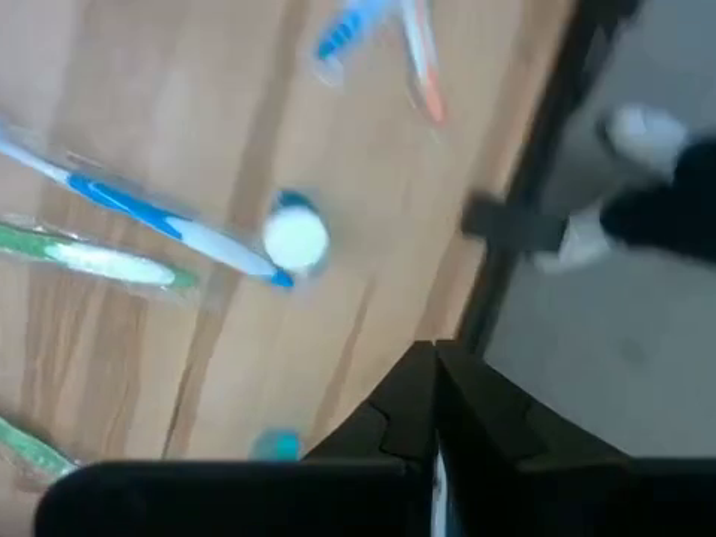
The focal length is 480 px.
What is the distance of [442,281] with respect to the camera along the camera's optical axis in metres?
0.276

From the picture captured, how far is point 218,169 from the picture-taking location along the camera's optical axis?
0.256 metres

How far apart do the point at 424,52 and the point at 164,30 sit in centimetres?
12.8

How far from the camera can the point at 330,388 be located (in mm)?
283

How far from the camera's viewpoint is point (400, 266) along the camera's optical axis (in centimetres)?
27.3

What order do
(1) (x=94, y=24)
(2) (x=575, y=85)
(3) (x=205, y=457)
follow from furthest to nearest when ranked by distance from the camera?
(3) (x=205, y=457) → (2) (x=575, y=85) → (1) (x=94, y=24)

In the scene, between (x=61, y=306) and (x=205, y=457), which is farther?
(x=205, y=457)

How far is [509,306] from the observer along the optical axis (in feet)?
0.927

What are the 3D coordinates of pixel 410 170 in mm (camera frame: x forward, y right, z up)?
(263, 29, 53)

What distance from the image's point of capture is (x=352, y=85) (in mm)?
253

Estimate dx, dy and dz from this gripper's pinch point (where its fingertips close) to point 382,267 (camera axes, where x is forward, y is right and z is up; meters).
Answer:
(0.164, -0.004, 0.021)

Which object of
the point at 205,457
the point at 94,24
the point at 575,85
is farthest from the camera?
the point at 205,457

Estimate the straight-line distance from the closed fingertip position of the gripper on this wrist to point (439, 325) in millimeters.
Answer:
176

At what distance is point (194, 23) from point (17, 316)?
0.175 metres

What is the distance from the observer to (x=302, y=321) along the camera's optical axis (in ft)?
0.899

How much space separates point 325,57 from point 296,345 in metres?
0.152

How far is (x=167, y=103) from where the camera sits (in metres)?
0.248

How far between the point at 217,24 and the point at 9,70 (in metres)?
0.099

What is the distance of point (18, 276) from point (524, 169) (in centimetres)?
27.4

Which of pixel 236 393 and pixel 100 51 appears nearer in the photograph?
pixel 100 51

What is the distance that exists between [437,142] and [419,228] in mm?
48

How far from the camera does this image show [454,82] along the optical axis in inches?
10.10

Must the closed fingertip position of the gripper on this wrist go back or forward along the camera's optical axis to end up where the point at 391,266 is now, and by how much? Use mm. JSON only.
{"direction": "forward", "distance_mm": 164}

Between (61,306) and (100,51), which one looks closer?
(100,51)

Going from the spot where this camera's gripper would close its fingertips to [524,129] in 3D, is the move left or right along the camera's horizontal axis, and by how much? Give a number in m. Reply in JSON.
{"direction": "right", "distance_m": 0.075}

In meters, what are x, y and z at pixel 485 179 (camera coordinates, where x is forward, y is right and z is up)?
(0.268, 0.072, 0.050)

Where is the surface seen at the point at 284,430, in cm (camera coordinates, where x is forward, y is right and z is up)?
(28.5, -4.3, -9.5)
